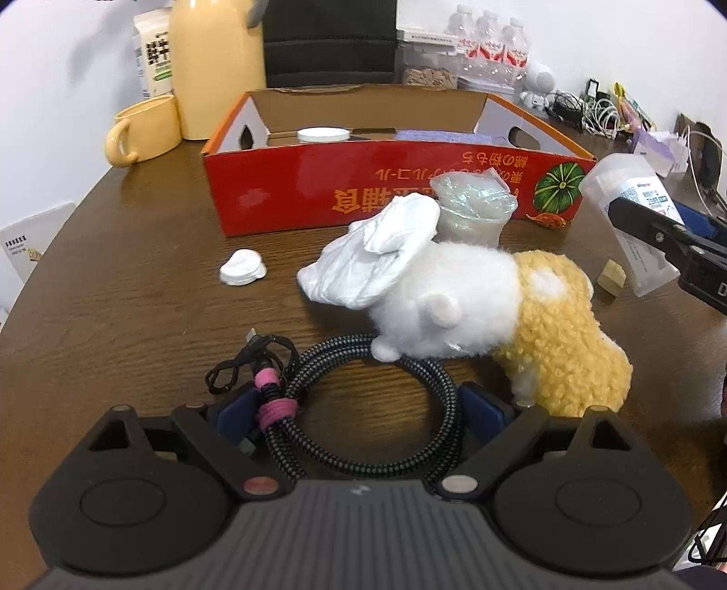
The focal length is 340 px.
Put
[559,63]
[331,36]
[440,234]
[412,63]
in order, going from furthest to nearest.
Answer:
[559,63] > [412,63] > [331,36] > [440,234]

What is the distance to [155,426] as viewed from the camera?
0.081 meters

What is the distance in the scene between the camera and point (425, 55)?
1.533ft

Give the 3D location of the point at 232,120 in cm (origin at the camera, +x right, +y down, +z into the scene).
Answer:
(-11.7, -16.7, 26.1)

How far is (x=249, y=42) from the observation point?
1.100ft

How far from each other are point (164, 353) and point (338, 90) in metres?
0.359

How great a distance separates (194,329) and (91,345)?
0.082 m

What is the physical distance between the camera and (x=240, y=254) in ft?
0.711

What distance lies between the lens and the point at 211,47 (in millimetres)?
312

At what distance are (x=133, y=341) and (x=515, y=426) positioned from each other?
209mm

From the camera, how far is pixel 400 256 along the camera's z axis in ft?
0.444

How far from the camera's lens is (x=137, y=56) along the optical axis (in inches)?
13.74

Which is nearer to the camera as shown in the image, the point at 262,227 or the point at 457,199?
the point at 457,199

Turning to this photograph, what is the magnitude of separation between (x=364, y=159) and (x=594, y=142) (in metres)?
0.653

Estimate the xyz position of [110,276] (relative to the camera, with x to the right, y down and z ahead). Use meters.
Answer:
(-0.202, -0.022, 0.218)

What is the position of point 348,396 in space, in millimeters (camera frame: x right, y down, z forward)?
(-6, 46, 162)

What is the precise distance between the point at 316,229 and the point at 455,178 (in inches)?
4.31

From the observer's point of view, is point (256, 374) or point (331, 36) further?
point (331, 36)

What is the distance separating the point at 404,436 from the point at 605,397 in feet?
0.304

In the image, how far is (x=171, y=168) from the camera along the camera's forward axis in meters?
0.351

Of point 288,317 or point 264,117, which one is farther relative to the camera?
point 264,117

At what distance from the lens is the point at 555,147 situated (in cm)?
28.3

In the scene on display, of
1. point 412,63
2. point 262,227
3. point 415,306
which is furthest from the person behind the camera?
point 412,63
